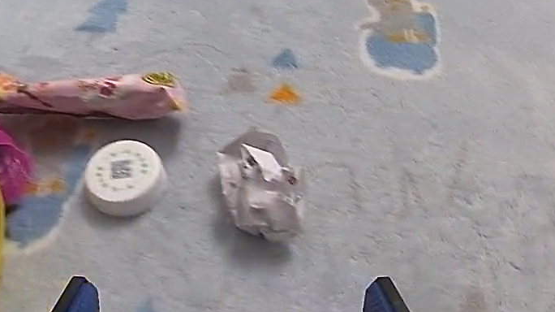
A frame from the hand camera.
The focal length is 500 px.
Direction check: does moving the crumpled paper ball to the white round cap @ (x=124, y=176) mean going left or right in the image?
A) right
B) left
B
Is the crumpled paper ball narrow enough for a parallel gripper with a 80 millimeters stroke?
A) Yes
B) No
A
